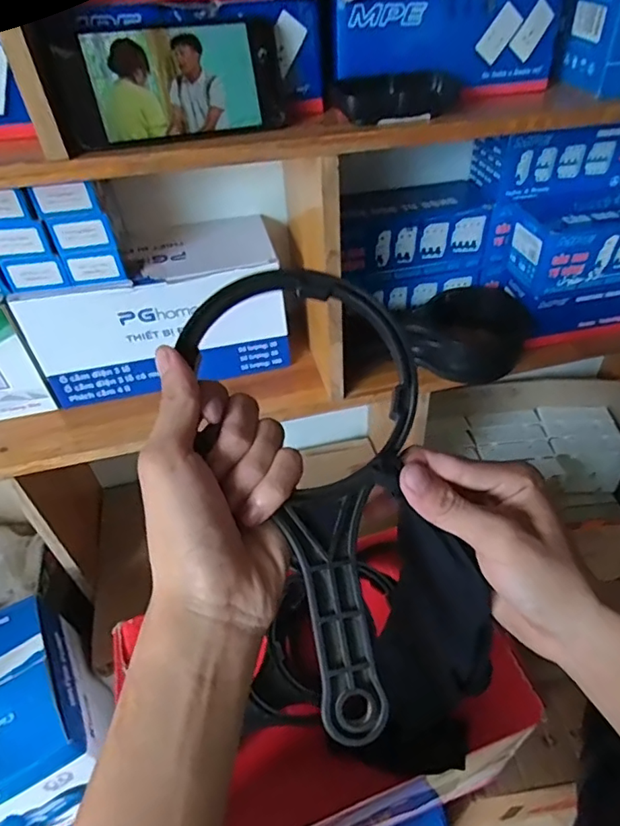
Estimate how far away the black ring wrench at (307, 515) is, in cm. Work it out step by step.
Edge pixels: (211, 297), (381, 735)
Physical size across the line of sight ≈ 24.5 cm
Apparent size = √((381 - 211)² + (735 - 297)²) = 470 px
Focal length ≈ 540 px
Distance = focal length · physical size / apparent size = 540 · 24.5 / 470 = 28.1 cm
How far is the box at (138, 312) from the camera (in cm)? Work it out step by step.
Edge pixels: (10, 313), (279, 263)
Physical size across the line of sight ≈ 33.6 cm
Apparent size = √((279 - 10)² + (313 - 263)²) = 274 px
Distance = focal length · physical size / apparent size = 540 · 33.6 / 274 = 66.2 cm
